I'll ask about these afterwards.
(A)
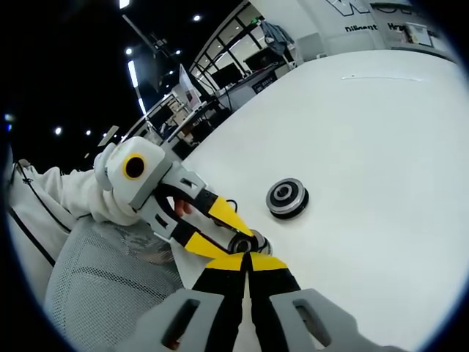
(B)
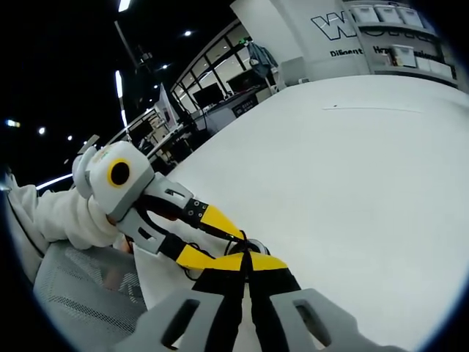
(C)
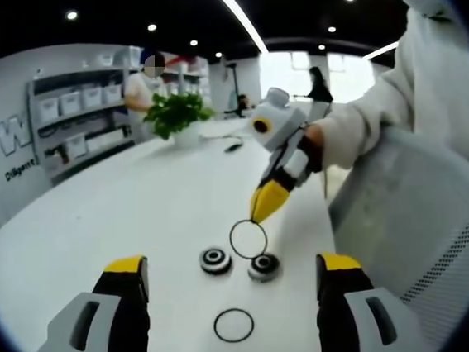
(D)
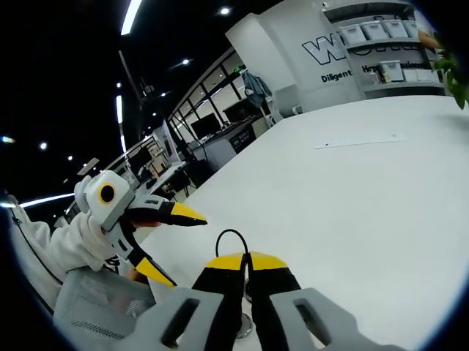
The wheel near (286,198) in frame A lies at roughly 0.142 metres from the camera.
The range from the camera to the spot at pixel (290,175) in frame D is 0.382 metres.
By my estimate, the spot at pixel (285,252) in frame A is 0.125 metres from the camera.
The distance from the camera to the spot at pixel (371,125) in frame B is 0.205 metres.
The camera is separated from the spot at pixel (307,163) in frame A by 0.185 metres.
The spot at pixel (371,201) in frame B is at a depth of 0.118 metres.
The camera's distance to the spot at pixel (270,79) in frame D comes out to 2.029 metres.
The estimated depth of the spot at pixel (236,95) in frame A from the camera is 2.055 metres.
